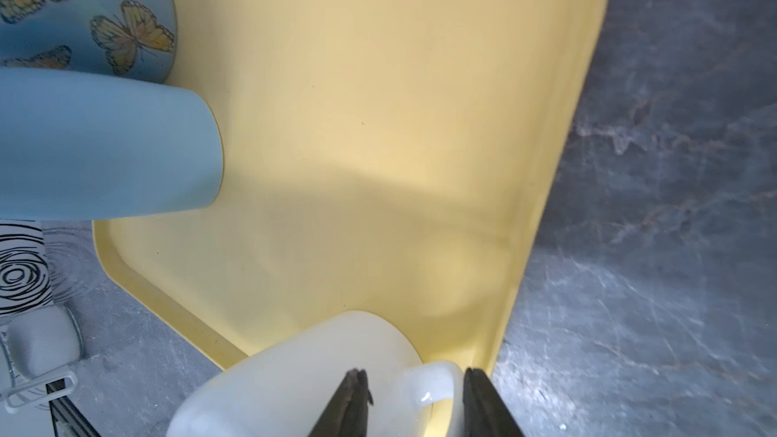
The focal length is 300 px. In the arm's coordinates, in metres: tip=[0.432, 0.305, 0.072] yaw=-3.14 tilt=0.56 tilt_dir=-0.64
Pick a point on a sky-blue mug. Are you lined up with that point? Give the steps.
Sky-blue mug: pixel (105, 143)
Spot straight below the gripper: (463, 310)
Offset right in the picture ≈ -0.180 m
Offset up in the picture ≈ 0.076 m
Picture right, in the arm's axes = (cos(yaw), sin(yaw)) = (cos(-3.14), sin(-3.14)) = (-1.000, -0.002)
Picture up, in the arm's axes = (-sin(yaw), cos(yaw)) = (0.002, -1.000)
Move = offset right × picture right + offset up × picture up = -0.180 × (-1.000, -0.002) + 0.076 × (0.002, -1.000) = (0.180, -0.076) m
Goal = tip + move = (0.432, 0.305) + (0.180, -0.076) = (0.612, 0.229) m
Length of the move = √(0.180² + (-0.076)²) = 0.195 m
Lined up (within 0.02 m)? 0.195 ≥ 0.02, so no
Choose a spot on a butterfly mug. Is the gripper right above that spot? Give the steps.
Butterfly mug: pixel (87, 11)
Spot straight below the gripper: (463, 310)
Offset right in the picture ≈ -0.207 m
Offset up in the picture ≈ 0.146 m
Picture right, in the arm's axes = (cos(yaw), sin(yaw)) = (cos(-3.14), sin(-3.14)) = (-1.000, -0.002)
Picture up, in the arm's axes = (-sin(yaw), cos(yaw)) = (0.002, -1.000)
Move = offset right × picture right + offset up × picture up = -0.207 × (-1.000, -0.002) + 0.146 × (0.002, -1.000) = (0.207, -0.146) m
Goal = tip + move = (0.432, 0.305) + (0.207, -0.146) = (0.639, 0.159) m
Length of the move = √(0.207² + (-0.146)²) = 0.253 m
Lined up (within 0.02 m)? 0.253 ≥ 0.02, so no
